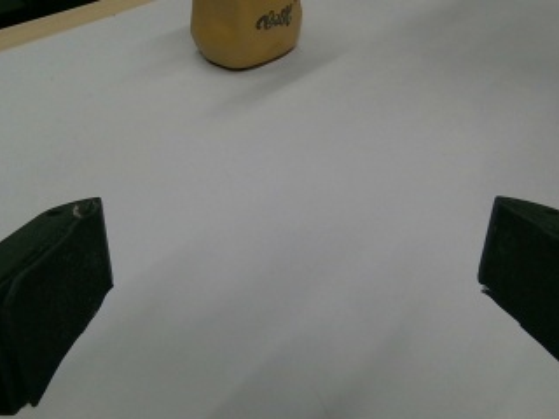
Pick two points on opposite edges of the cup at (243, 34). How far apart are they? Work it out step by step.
True size ≈ 7.8 cm
Endpoints: (193, 34), (297, 34)
Apparent size = 297 - 193 = 104 px
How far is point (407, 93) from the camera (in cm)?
26.1
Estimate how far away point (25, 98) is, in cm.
25.7
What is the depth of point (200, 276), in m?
0.164
